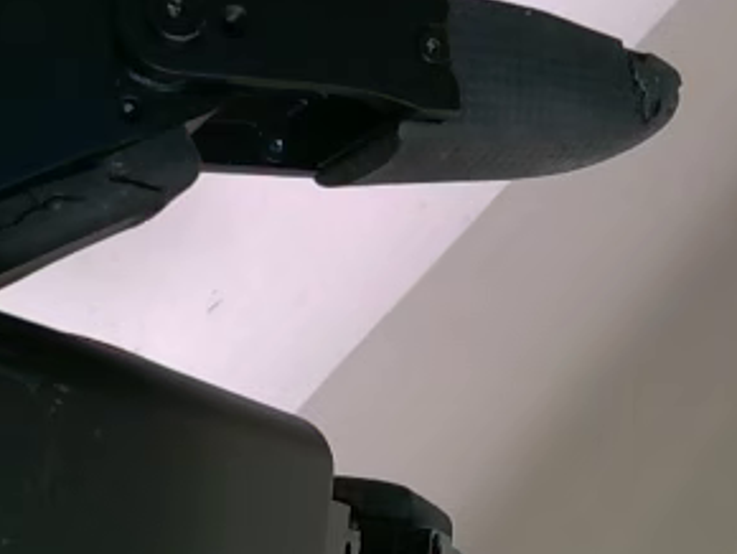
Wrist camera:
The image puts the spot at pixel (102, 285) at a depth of 406 mm.
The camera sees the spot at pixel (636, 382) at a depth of 885 mm.
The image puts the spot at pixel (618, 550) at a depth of 857 mm.
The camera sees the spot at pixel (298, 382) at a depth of 662 mm.
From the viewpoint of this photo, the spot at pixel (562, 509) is 854 mm away.
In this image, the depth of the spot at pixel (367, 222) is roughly 579 mm.
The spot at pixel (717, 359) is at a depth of 910 mm.
